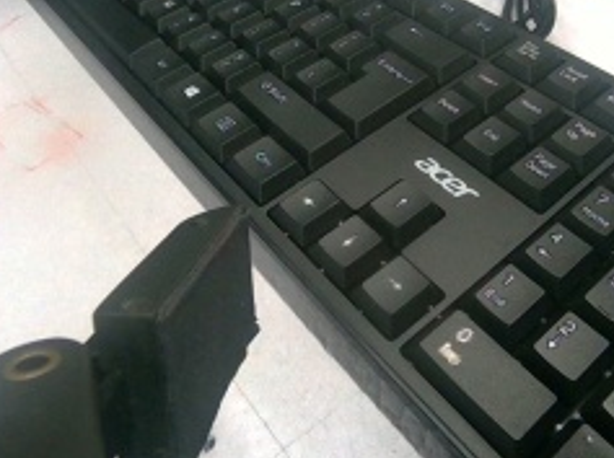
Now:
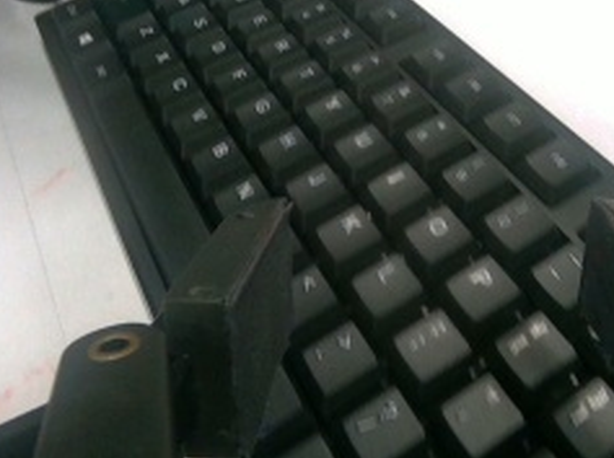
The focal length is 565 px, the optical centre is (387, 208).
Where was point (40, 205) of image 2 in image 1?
[2, 34]
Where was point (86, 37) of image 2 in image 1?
out of view
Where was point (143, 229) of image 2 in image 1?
[82, 16]
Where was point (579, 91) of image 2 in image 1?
out of view
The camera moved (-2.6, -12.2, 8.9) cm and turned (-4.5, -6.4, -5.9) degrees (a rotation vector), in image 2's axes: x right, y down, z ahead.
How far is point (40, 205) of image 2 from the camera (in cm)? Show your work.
Match in image 1: (2, 34)
Lens distortion: small
Without the rotation = (2, 34) rotated by (4.5, 6.4, 5.9) degrees = (99, -37)
Parallax in y = -37 - 205 = -242 px
Pixels from centre = -37 - 208 = -245 px
Depth = (focal length * move down - pixels from centre * move ahead) / parallax = (565 * (-12.2) - (-245) * 8.9) / (-242) = (-6893 - (-2180.5)) / (-242) = -4712.5 / (-242) = 19.5 cm
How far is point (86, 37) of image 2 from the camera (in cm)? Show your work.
Match in image 1: out of view, so can't triangulate
Depth ≈ 21.6 cm
